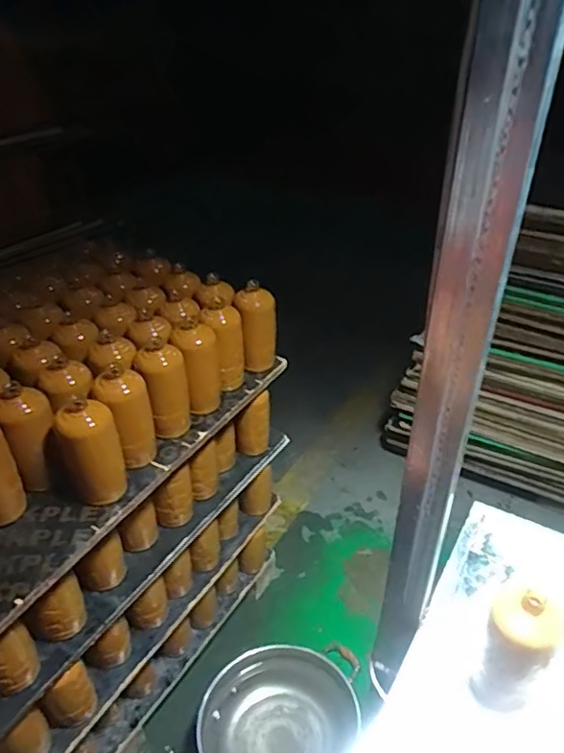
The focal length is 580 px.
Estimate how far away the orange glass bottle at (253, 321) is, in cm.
118.3
